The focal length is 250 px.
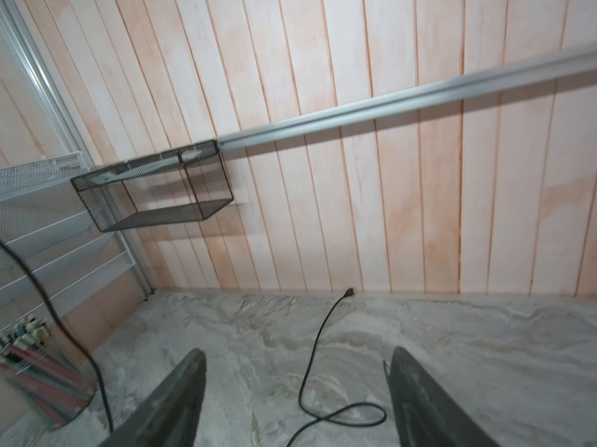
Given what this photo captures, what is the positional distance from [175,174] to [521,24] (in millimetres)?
723

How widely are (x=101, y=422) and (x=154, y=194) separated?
488mm

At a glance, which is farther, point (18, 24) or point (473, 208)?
point (18, 24)

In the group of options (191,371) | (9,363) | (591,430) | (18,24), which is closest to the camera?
(191,371)

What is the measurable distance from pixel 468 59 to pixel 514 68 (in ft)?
0.226

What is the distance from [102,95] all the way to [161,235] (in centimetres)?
37.4

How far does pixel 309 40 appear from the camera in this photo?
1.469ft

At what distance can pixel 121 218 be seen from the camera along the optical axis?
65.9cm

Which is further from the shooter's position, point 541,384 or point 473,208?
point 473,208

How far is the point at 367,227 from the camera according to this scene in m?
0.553

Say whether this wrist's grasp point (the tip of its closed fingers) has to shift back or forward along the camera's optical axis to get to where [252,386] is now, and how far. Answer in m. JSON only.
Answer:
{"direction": "forward", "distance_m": 0.352}

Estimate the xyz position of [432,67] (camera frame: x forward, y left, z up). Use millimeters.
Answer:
(409, -219, 240)

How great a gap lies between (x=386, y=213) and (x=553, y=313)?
1.029ft

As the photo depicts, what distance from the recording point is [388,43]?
1.358 feet

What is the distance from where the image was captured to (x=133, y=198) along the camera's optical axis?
70.3 centimetres

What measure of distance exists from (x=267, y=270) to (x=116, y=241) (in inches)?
17.35

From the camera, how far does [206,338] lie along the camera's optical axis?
22.75 inches

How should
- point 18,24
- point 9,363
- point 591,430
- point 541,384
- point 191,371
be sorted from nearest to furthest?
point 191,371
point 591,430
point 541,384
point 9,363
point 18,24

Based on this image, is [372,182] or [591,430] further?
[372,182]

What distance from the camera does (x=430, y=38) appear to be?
39.5cm

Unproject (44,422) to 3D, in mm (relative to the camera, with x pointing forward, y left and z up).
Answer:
(460, 467, -345)

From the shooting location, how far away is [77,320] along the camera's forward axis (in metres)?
0.677

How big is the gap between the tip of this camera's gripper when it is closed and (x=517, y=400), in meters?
0.422

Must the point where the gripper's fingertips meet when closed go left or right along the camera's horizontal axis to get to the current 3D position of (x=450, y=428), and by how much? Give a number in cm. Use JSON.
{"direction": "right", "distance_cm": 3.8}

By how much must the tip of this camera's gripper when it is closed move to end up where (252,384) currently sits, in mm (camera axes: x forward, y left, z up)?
(356, 80, -220)

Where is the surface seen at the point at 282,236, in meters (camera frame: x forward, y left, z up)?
(0.631, 0.042, -0.030)

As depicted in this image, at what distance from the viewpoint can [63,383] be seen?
465mm
